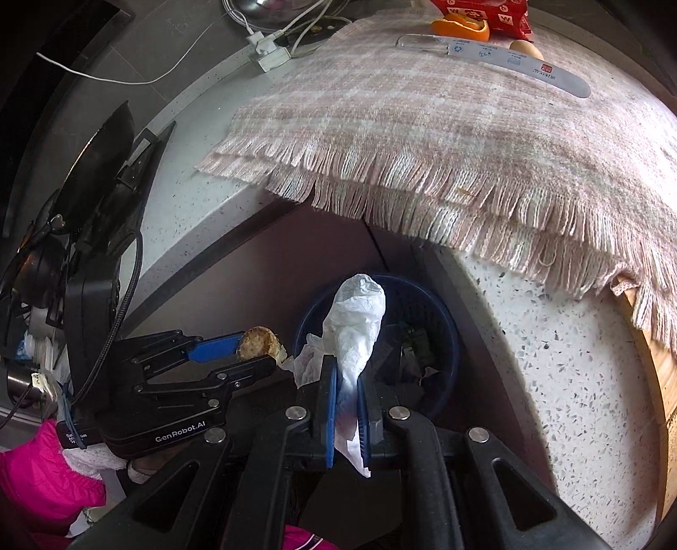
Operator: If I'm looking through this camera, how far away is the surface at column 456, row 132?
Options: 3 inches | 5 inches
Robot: 5 inches
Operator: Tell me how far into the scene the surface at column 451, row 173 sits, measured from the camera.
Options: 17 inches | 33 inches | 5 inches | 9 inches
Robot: 5 inches
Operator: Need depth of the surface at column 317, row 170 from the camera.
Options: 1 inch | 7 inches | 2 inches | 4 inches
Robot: 7 inches
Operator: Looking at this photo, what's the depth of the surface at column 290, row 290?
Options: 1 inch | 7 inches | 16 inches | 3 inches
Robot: 16 inches
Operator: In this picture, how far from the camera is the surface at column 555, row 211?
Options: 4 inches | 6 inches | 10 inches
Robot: 4 inches
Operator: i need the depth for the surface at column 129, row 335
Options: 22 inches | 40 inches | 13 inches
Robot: 13 inches
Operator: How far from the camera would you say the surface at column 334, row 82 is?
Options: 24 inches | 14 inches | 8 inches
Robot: 8 inches
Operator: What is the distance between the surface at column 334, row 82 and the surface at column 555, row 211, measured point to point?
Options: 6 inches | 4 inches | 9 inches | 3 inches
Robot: 9 inches
